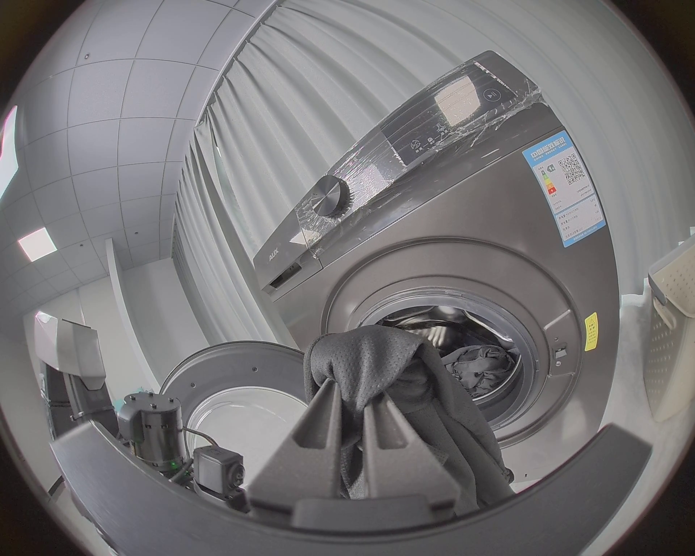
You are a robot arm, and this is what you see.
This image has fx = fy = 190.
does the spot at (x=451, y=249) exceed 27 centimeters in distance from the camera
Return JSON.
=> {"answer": false}
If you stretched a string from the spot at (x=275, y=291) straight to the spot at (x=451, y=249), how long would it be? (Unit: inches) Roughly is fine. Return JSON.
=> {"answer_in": 14}
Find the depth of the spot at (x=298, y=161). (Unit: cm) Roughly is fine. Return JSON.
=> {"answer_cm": 88}
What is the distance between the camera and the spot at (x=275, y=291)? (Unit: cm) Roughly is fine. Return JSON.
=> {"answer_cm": 41}
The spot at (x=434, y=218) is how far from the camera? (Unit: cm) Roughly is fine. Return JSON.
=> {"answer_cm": 20}
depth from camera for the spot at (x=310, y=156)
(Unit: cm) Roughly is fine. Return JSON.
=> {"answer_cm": 87}
